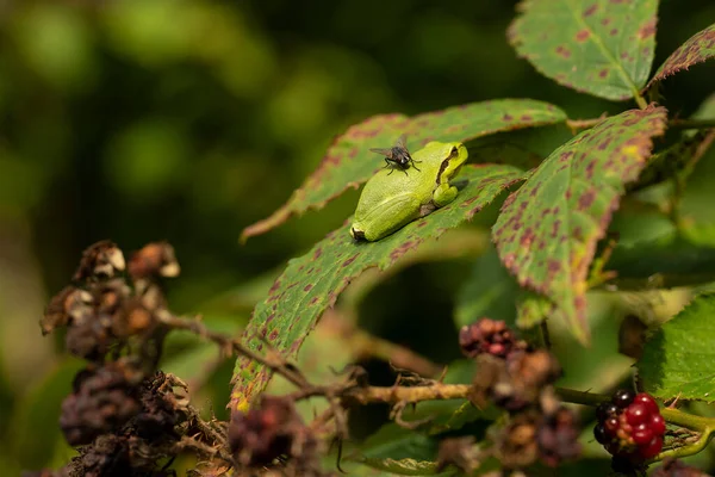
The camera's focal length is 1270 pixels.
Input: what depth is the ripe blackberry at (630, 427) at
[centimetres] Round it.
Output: 23 centimetres.
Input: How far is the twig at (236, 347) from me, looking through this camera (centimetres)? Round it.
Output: 23 centimetres.
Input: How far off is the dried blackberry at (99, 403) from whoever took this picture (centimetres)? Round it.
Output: 22 centimetres.
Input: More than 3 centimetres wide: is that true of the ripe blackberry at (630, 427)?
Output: No.
